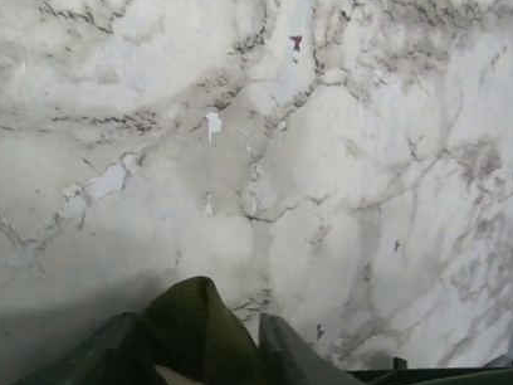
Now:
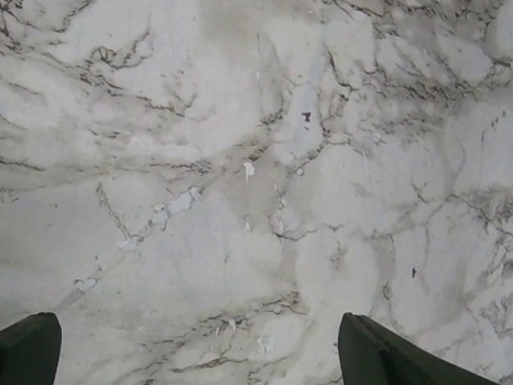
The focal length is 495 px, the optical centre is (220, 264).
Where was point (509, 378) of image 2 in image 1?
[464, 341]
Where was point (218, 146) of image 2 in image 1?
[168, 87]
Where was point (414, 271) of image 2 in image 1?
[397, 244]
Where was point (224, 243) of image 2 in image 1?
[175, 236]
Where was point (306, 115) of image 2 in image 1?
[295, 39]
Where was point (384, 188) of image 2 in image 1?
[378, 144]
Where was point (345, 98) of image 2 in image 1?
[346, 17]
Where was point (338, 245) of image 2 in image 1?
[321, 223]
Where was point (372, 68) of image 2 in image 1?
out of view
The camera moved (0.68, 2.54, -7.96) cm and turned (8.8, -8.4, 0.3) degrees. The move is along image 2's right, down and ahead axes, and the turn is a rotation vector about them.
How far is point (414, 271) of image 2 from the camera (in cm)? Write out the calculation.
Same point in image 1: (397, 244)
Lens distortion: small
With the camera's turn undone = (397, 244) rotated by (-8.8, 8.4, -0.3) degrees = (486, 320)
Disparity in x = 486 - 414 = 72 px
Pixels from centre = 486 - 220 = 266 px
Depth = (focal length * move right - pixels from centre * move ahead) / disparity = (495 * 0.68 - 266 * (-7.96)) / 72 = (336.6 - (-2117.36)) / 72 = 2453.96 / 72 = 34.1 cm
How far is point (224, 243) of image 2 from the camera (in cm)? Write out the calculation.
Same point in image 1: (175, 236)
Lens distortion: small
With the camera's turn undone = (175, 236) rotated by (-8.8, 8.4, -0.3) degrees = (248, 312)
Disparity in y = 312 - 243 = 69 px
Pixels from centre = 312 - 264 = 48 px
Depth = (focal length * move down - pixels from centre * move ahead) / disparity = (495 * 2.54 - 48 * (-7.96)) / 69 = (1257.3 - (-382.08)) / 69 = 1639.38 / 69 = 23.8 cm
